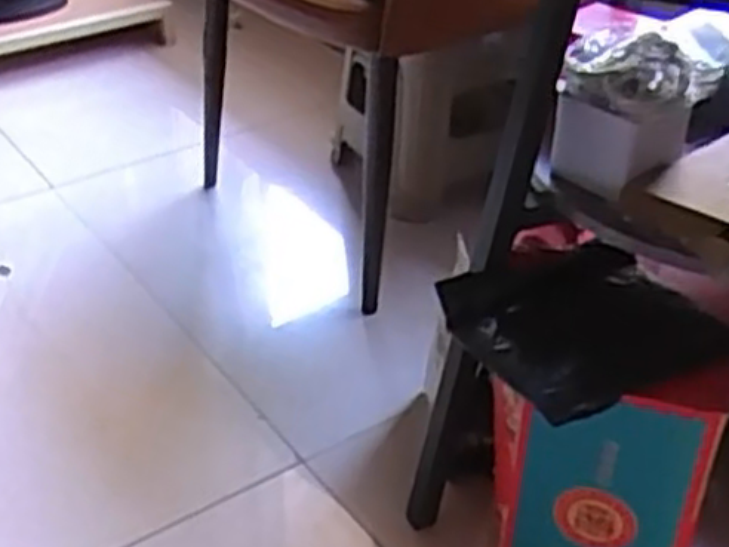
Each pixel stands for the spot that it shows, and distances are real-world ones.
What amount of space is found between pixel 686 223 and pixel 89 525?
0.704 meters

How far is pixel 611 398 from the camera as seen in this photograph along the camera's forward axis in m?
0.856

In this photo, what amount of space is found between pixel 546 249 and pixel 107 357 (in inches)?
24.31

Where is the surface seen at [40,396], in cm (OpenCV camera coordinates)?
(-42.4, 16.2, 132.6)

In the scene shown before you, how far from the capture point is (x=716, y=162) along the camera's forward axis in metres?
0.880

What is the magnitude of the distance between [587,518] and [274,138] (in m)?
1.218

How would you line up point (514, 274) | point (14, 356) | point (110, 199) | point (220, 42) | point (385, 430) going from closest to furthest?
point (514, 274) → point (385, 430) → point (14, 356) → point (220, 42) → point (110, 199)

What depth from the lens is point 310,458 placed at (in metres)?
1.195

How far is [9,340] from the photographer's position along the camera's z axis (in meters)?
1.430

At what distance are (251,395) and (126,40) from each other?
1.108m

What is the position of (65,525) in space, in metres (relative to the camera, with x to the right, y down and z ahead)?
(-0.329, 0.278, 1.121)

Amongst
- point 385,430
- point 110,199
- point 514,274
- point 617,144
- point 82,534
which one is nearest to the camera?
point 617,144

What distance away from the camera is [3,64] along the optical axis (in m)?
1.984

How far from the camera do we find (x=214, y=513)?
1136mm

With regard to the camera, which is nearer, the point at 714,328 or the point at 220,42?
the point at 714,328

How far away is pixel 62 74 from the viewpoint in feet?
7.089

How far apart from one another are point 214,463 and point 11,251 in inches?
23.17

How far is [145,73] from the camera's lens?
2166 mm

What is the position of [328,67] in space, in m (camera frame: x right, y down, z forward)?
(-0.066, -0.376, 1.864)

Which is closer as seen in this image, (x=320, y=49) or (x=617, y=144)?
(x=617, y=144)

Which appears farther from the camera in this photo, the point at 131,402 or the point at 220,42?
the point at 220,42

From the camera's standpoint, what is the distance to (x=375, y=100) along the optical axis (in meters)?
1.570

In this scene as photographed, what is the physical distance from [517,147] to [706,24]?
22.62 inches
